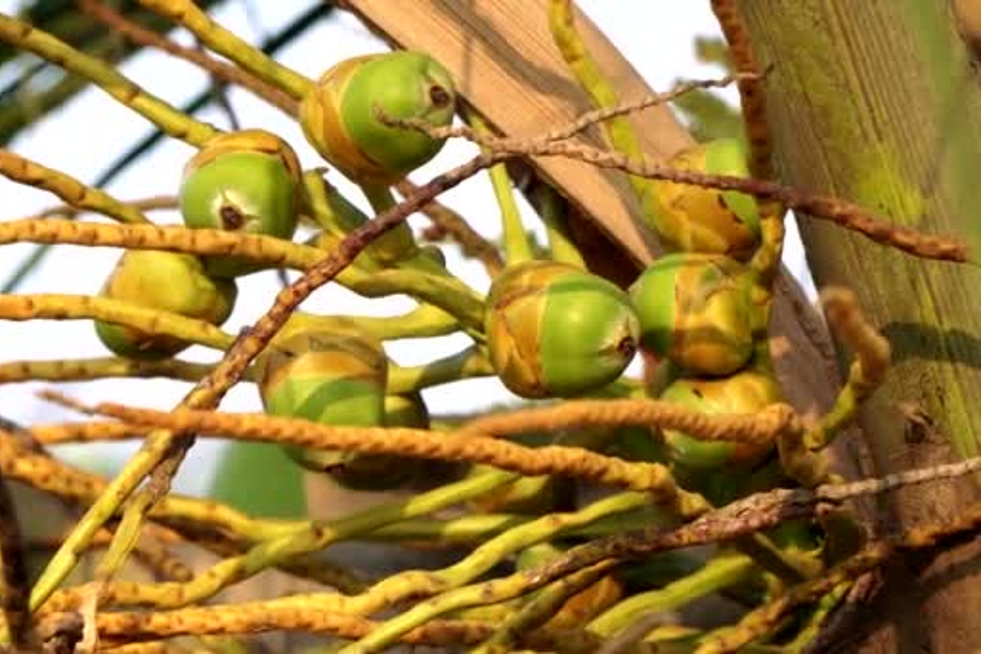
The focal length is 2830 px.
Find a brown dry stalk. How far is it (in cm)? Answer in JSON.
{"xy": [419, 450], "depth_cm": 81.1}
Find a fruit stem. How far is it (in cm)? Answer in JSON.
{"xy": [675, 593], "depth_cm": 101.6}
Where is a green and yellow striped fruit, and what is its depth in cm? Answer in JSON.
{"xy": [331, 396], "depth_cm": 98.0}
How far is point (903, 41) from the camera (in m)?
0.946
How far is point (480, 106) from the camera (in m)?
1.073
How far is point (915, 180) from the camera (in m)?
0.939
